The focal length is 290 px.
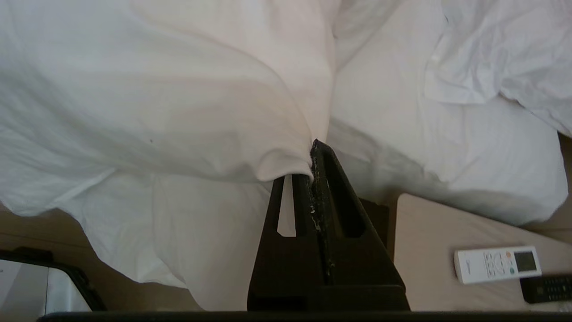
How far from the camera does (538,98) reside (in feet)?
1.54

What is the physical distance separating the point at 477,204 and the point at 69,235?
0.89m

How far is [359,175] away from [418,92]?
164mm

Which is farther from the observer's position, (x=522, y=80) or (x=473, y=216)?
(x=473, y=216)

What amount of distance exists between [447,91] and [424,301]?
12.67 inches

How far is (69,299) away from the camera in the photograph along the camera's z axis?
0.49 m

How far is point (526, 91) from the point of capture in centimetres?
45.7

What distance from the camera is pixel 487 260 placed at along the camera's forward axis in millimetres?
476

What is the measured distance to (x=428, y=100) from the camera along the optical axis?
0.45m

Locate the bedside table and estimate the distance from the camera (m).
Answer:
(429, 233), 0.476 m

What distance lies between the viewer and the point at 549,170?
1.761ft

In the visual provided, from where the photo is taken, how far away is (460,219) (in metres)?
0.51

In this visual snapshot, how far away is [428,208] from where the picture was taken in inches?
19.31

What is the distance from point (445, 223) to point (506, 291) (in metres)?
0.16

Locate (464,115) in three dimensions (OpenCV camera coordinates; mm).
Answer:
(286, -73, 464)

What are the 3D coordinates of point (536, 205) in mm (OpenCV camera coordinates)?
(463, 82, 532)
